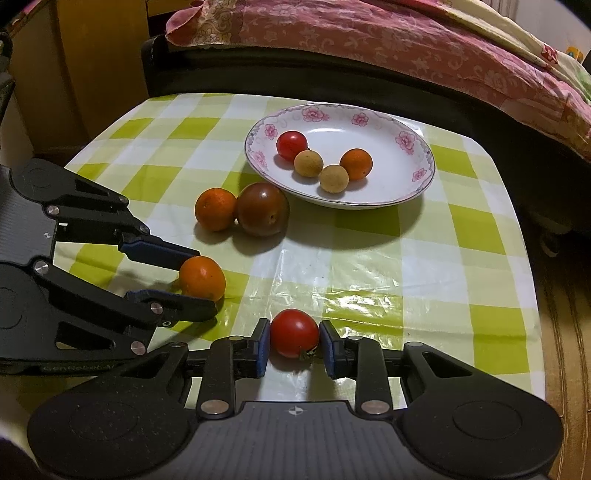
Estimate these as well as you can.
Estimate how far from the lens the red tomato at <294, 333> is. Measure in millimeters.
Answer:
135
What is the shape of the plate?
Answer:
The plate is round.
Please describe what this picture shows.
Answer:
Black robotic grippers hold small round fruits or tomatoes over a table with a green and white checked covering, where a floral-rimmed plate holds several more, beside what appears to be a bed with a pink patterned cover.
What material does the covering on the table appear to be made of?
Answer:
It appears to be made of glossy plastic.
